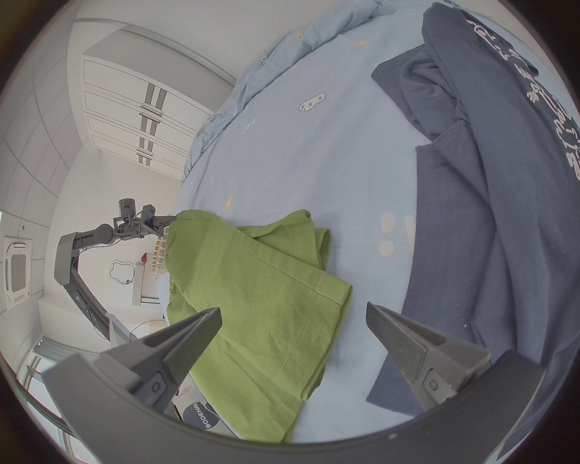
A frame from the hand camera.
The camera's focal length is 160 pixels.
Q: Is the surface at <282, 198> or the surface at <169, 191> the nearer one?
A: The surface at <282, 198>.
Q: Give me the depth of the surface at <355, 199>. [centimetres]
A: Approx. 12.7 cm.
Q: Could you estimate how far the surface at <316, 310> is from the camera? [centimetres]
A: Approx. 10.1 cm.
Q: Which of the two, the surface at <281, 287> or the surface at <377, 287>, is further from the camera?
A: The surface at <281, 287>.
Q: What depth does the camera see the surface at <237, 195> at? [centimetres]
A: Approx. 28.3 cm.
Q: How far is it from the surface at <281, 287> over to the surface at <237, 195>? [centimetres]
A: Approx. 21.6 cm.
